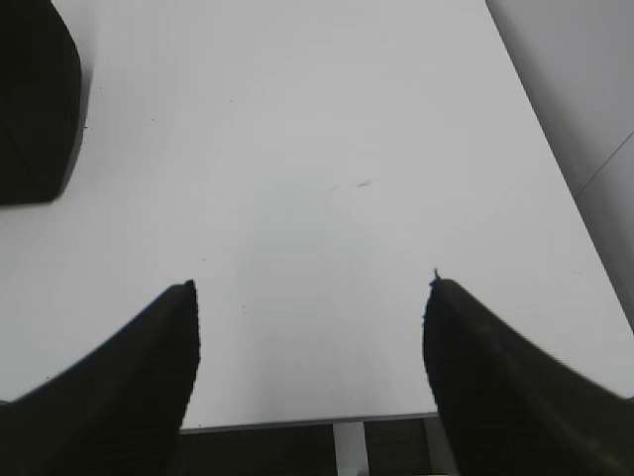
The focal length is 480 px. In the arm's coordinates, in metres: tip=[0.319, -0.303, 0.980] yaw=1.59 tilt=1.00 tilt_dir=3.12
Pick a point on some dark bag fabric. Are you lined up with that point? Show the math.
Dark bag fabric: at (41, 71)
Spot straight below the gripper: (289, 447)
Offset right in the image ≈ -0.182 m
Offset up in the image ≈ 0.240 m
Image right, in the arm's axes = (cos(yaw), sin(yaw)) = (cos(1.59), sin(1.59)) = (-0.019, 1.000)
Image up, in the arm's axes = (-sin(yaw), cos(yaw)) = (-1.000, -0.019)
Move = offset right × image right + offset up × image up = -0.182 × (-0.019, 1.000) + 0.240 × (-1.000, -0.019) = (-0.237, -0.187) m
Target = tip + move = (0.319, -0.303) + (-0.237, -0.187) = (0.082, -0.490) m
Length of the move = √((-0.237)² + (-0.187)²) = 0.302 m
Lined up (within 0.02 m)? 0.302 ≥ 0.02, so no
